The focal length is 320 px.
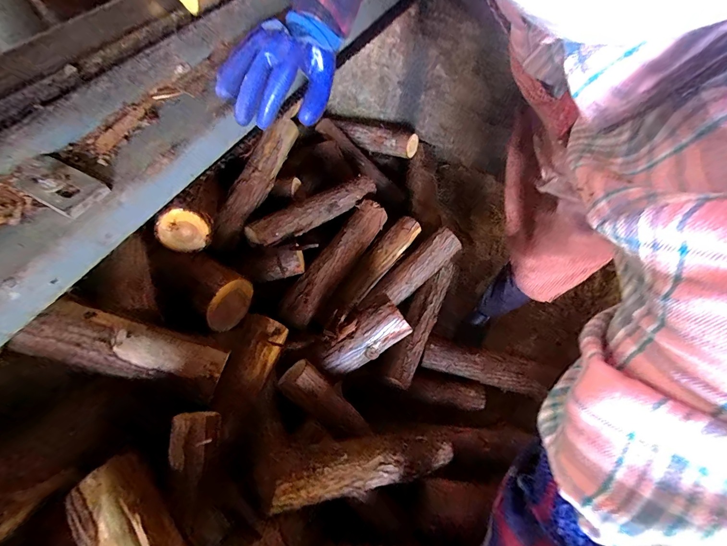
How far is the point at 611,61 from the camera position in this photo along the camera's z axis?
0.421 ft

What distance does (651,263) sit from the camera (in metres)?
0.14

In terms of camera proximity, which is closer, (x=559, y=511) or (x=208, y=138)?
(x=559, y=511)

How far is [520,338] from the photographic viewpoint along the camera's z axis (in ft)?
3.75

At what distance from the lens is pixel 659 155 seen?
5.63 inches

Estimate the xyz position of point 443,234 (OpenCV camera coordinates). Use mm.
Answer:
(271, -131, 1099)

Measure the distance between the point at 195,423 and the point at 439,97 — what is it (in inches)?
54.31

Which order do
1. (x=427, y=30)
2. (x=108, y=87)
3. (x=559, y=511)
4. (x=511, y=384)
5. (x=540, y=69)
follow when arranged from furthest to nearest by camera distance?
(x=427, y=30) → (x=511, y=384) → (x=108, y=87) → (x=540, y=69) → (x=559, y=511)

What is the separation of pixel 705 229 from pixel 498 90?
51.20 inches

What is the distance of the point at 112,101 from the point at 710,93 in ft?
1.51

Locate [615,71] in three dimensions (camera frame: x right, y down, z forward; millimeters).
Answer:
(102, -81, 131)

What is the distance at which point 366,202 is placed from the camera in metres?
1.13

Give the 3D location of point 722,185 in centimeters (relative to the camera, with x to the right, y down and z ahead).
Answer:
(12.8, -3.1, 11.6)

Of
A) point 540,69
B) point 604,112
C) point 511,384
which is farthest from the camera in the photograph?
point 511,384

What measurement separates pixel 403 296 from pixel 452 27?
0.94 meters

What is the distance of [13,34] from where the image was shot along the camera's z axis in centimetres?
82.1

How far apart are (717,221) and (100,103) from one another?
0.47 metres

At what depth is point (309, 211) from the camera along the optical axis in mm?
1028

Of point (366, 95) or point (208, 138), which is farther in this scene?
point (366, 95)

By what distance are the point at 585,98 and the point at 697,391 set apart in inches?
5.17

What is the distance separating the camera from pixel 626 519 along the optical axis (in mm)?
140

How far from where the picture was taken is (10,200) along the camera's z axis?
0.920 feet

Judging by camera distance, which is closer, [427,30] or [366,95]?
[427,30]
